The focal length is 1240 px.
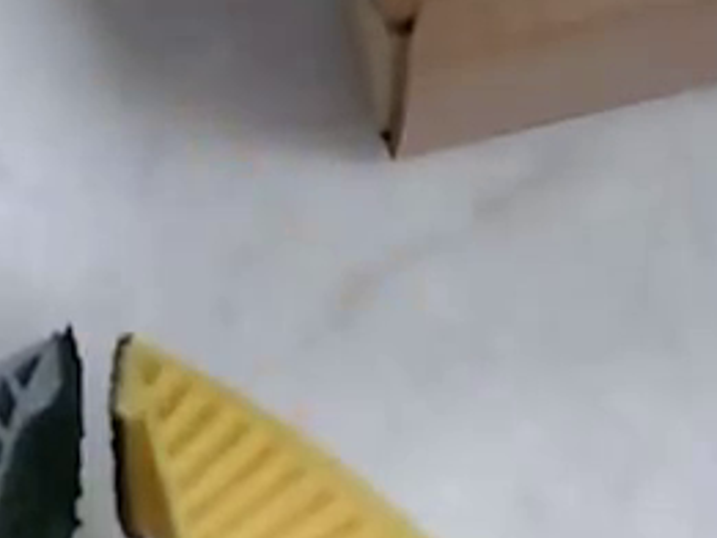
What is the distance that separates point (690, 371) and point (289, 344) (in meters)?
0.050

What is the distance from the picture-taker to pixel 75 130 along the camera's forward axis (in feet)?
0.556

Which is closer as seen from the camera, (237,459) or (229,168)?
(237,459)

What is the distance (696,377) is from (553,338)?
0.68 inches

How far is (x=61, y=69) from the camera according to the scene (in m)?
0.171

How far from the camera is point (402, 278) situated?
167mm

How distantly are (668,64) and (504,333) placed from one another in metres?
0.039

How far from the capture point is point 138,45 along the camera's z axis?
6.76 inches

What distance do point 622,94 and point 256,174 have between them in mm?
48

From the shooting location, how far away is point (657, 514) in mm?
162

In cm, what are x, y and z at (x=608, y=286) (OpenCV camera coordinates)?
(3.1, 0.2, 16.6)

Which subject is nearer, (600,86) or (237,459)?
(237,459)

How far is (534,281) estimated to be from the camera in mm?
167

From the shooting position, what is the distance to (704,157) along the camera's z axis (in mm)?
168

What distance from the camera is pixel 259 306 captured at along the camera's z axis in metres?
0.166

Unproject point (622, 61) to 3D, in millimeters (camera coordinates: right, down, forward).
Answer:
(30, -24, 148)

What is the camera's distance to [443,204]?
6.63 inches

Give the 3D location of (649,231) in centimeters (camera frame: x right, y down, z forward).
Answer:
(3.7, -0.5, 16.7)

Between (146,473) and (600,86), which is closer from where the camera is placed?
(146,473)

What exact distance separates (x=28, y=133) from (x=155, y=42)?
0.87 inches

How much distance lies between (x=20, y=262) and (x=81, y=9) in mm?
38
